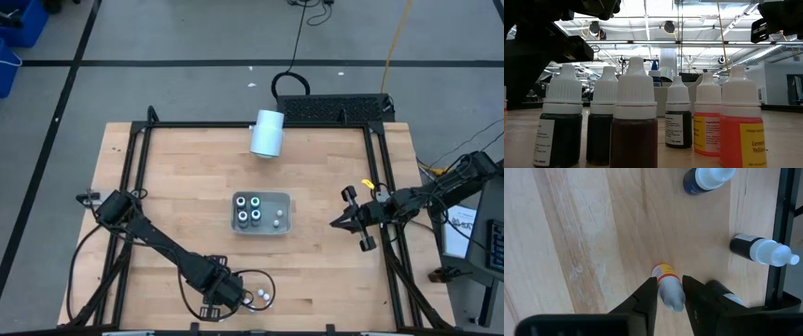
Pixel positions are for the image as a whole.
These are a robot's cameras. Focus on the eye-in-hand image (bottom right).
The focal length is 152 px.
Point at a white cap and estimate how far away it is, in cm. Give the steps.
Position in the image: (667, 285)
Edge pixels: (666, 277), (678, 312)
Span in pixels = sqrt((678 - 666)^2 + (312 - 277)^2) = 37 px
True span: about 2.3 cm
Depth = focal length * true span / span in pixels = 152 * 2.3 / 37 = 9.4 cm
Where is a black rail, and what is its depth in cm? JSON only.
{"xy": [779, 238], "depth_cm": 13.9}
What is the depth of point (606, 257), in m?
0.118
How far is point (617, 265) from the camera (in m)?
0.121
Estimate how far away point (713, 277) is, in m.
0.138
